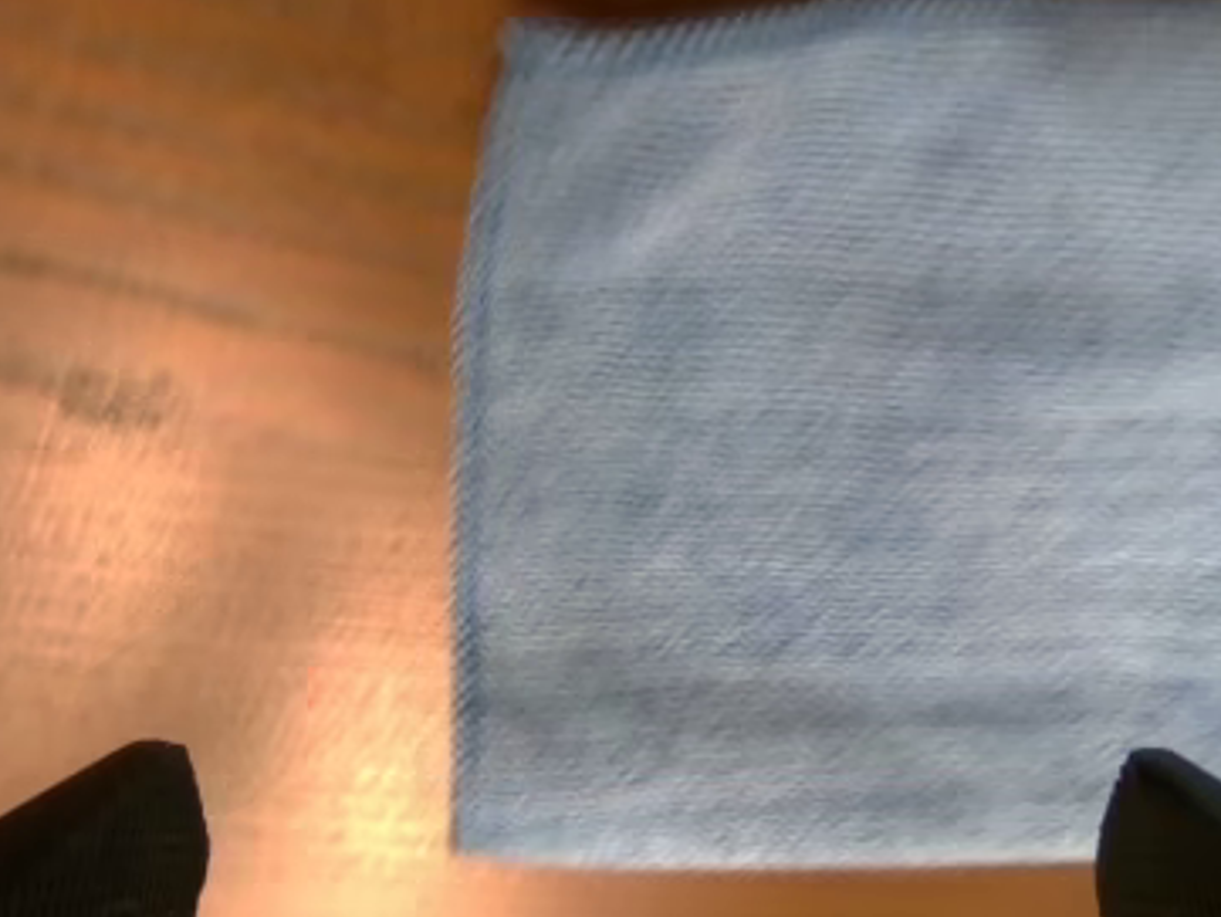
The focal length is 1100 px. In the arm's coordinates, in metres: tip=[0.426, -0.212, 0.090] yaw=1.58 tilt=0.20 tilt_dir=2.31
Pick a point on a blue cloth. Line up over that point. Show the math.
Blue cloth: at (1087, 343)
Spot straight below the gripper: (549, 432)
Gap right in the picture: about 0.094 m
Gap up in the picture: about 0.014 m
Picture right, in the arm's axes = (cos(yaw), sin(yaw)) = (cos(1.58), sin(1.58)) = (-0.009, 1.000)
Picture up, in the arm's axes = (-sin(yaw), cos(yaw)) = (-1.000, -0.009)
Move = gap right * picture right + gap up * picture up = 0.094 * (-0.009, 1.000) + 0.014 * (-1.000, -0.009) = (-0.015, 0.094) m
New position = tip + move = (0.426, -0.212) + (-0.015, 0.094) = (0.411, -0.118) m
Length of the move = sqrt((-0.015)^2 + 0.094^2) = 0.095 m
Lined up before the move (within 0.02 m)? 0.095 >= 0.02, so no
